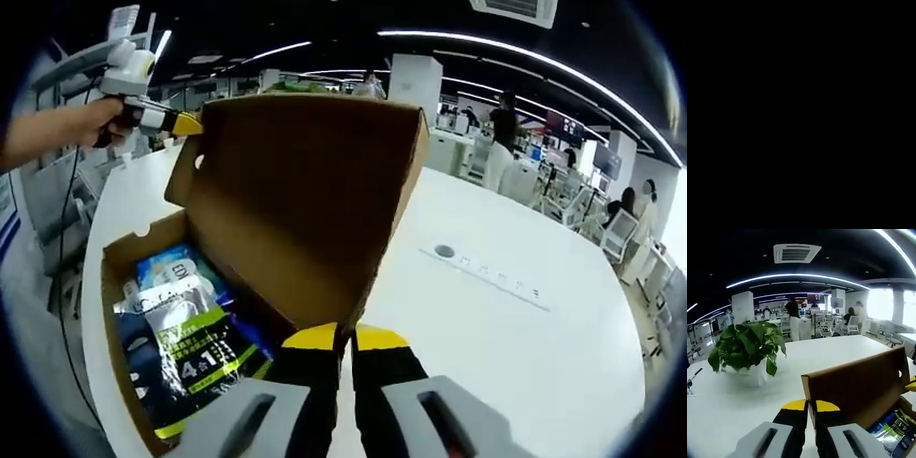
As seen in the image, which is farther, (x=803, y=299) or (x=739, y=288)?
(x=803, y=299)

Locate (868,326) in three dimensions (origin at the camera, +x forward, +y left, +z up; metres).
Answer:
(3.859, -3.054, 0.866)

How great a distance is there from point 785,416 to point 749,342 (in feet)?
0.91

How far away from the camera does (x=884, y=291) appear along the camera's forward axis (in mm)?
3064

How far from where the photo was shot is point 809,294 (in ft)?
9.57

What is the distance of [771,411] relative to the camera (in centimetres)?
28.5

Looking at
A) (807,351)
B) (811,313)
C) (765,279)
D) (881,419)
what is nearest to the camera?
(881,419)

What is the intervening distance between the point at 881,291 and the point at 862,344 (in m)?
4.77

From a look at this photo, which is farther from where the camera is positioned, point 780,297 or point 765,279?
point 780,297

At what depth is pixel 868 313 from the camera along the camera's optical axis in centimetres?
408.9

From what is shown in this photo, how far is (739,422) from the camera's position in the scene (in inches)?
8.73

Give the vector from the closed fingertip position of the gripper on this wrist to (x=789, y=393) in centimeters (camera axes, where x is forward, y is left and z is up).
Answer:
(25.4, 6.1, -14.0)

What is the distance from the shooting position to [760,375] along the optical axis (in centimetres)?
40.4

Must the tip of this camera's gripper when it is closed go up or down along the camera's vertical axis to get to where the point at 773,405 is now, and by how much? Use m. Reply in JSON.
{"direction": "down", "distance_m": 0.165}

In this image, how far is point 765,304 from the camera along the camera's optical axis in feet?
18.63

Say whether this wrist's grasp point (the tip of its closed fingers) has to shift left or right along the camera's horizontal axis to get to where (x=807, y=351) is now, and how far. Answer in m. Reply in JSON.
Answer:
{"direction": "right", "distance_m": 0.035}

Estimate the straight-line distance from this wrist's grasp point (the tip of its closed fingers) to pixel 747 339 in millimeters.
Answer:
262

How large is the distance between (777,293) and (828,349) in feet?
19.64

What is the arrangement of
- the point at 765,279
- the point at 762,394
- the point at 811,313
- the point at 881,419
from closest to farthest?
the point at 881,419, the point at 762,394, the point at 811,313, the point at 765,279

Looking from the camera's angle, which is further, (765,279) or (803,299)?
(803,299)

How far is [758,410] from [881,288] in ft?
18.84

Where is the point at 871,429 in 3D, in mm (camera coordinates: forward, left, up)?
(130, -168, -209)

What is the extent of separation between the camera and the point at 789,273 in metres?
3.16

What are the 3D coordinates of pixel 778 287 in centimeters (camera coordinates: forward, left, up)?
(519.1, 142.1, 329.4)

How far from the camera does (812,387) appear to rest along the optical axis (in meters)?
0.10

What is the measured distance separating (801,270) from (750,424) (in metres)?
4.32

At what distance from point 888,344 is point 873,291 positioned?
3179 mm
